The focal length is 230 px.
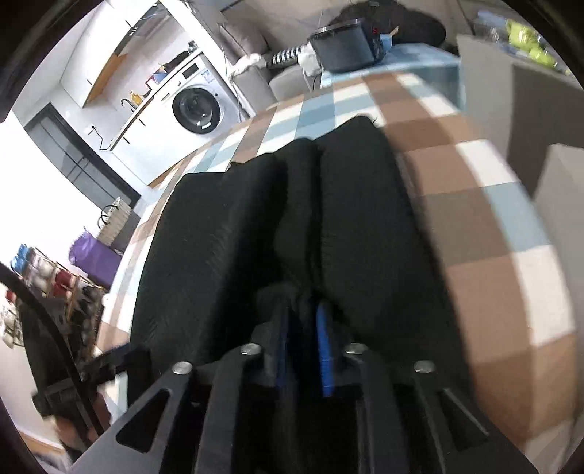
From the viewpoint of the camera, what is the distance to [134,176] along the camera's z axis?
7.200 feet

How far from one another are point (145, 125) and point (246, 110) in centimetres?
118.2

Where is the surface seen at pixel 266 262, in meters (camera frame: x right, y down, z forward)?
(-0.025, 0.008, 0.156)

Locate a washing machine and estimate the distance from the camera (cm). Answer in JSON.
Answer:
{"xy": [197, 108], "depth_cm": 151.4}

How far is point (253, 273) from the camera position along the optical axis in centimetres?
15.0

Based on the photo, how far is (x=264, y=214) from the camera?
0.169 m

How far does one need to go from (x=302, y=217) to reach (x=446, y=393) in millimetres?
143

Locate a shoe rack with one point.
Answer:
(47, 276)

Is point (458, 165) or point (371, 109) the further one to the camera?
point (371, 109)

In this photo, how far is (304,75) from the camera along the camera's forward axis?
1.126 metres

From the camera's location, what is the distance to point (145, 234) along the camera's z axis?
15.33 inches

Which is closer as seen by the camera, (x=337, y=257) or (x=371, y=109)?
(x=337, y=257)

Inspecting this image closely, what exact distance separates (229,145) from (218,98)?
1.591m

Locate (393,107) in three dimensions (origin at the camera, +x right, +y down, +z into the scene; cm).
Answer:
(12.4, -19.6, 23.8)

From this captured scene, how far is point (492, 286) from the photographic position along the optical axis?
3.89 inches

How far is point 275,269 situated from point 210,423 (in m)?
0.117

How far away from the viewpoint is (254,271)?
5.91 inches

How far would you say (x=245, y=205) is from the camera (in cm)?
16.6

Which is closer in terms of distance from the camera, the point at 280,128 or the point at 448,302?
the point at 448,302
